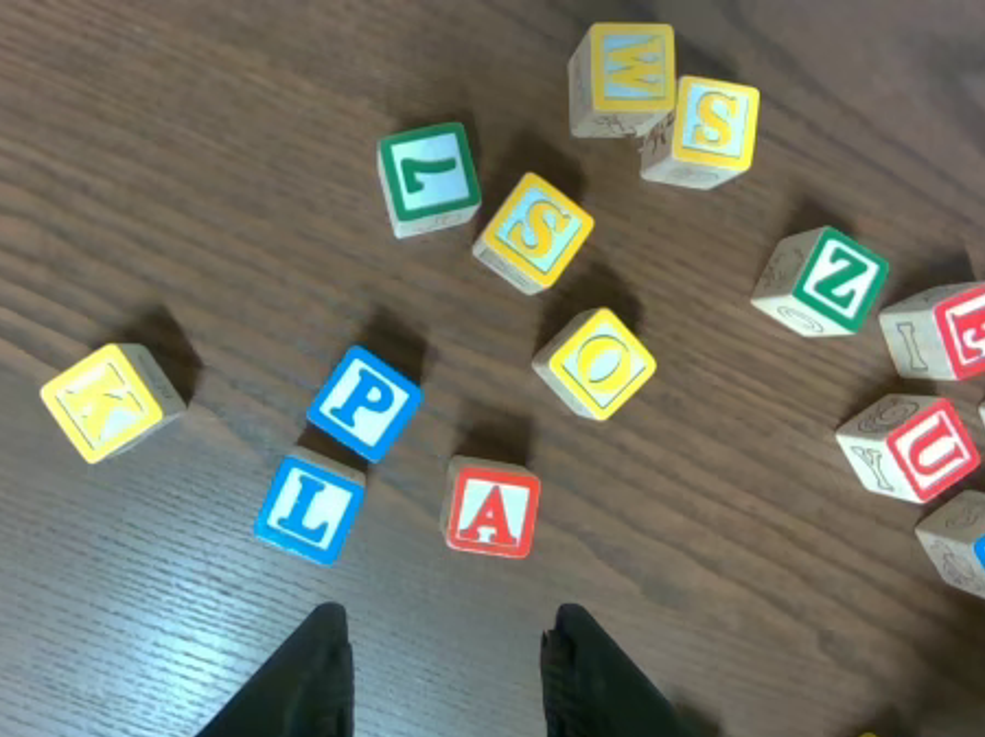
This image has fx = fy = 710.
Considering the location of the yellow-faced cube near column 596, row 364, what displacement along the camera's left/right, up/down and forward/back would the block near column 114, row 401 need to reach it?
162 mm right, 13 mm up and 15 mm forward
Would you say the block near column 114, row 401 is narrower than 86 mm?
yes
